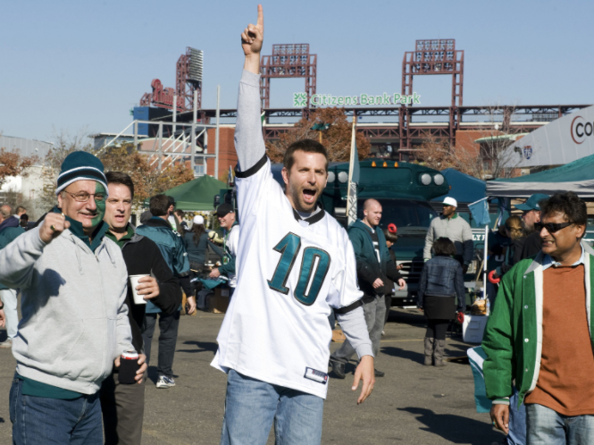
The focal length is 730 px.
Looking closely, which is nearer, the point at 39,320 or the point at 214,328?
the point at 39,320

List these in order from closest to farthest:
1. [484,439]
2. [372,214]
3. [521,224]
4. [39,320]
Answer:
[39,320]
[484,439]
[372,214]
[521,224]

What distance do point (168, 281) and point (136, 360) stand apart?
3.11 ft

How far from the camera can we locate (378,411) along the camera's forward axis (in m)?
7.48

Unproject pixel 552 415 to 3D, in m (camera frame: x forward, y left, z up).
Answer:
(3.77, -1.31, -0.99)

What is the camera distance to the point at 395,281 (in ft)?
34.6

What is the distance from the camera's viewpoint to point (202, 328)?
13.3 meters

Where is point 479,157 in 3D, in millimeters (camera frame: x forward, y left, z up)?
(47438, -11763, 4180)

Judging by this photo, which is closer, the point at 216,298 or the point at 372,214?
the point at 372,214

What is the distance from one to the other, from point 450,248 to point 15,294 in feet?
21.1

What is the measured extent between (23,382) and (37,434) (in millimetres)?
232

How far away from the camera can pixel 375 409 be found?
7.55 meters

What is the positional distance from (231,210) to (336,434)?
498 centimetres

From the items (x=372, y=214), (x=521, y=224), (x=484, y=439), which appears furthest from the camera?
(x=521, y=224)

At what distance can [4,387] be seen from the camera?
26.3 ft

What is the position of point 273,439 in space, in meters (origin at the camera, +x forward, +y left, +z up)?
(6.50, 0.21, -1.91)

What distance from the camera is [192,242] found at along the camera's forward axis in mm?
15945

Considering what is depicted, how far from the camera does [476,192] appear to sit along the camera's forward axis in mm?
17609

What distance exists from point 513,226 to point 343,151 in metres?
40.6

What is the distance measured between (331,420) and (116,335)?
3.97 meters

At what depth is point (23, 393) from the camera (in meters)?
3.15

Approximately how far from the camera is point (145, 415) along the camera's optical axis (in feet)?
23.0

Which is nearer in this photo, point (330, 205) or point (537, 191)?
point (537, 191)
